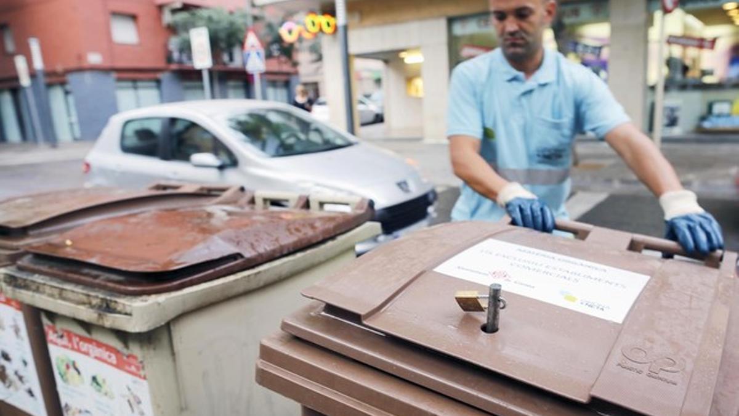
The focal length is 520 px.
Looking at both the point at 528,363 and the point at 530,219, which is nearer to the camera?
the point at 528,363

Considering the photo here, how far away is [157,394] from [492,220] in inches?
55.5

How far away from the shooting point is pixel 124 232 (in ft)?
6.03

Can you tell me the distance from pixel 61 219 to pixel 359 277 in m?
1.52

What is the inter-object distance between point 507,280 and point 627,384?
38cm

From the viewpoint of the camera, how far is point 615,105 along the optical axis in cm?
215

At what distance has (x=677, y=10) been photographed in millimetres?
13523

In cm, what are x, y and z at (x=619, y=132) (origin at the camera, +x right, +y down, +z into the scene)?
(99, -30, 207)

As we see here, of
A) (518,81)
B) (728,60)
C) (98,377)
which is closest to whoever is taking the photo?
(98,377)

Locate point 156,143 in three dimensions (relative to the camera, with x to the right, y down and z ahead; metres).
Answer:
(-2.21, -0.67, 5.43)

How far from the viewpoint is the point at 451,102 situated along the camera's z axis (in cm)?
225

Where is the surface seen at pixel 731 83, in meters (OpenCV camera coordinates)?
(8.98, -3.09, 12.95)

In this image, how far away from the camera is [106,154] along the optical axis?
5.73m

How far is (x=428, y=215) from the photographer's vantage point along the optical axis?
16.4 ft

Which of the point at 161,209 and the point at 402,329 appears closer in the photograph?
the point at 402,329

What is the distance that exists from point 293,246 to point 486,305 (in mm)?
884

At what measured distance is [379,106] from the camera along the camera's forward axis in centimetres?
2819

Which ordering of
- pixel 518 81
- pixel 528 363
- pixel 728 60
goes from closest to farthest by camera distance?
pixel 528 363
pixel 518 81
pixel 728 60

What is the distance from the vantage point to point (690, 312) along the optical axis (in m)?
1.08

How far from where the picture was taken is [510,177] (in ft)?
7.30

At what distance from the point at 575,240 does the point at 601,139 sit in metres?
0.86

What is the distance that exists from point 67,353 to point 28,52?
28.8 metres

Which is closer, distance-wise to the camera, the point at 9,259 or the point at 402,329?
the point at 402,329
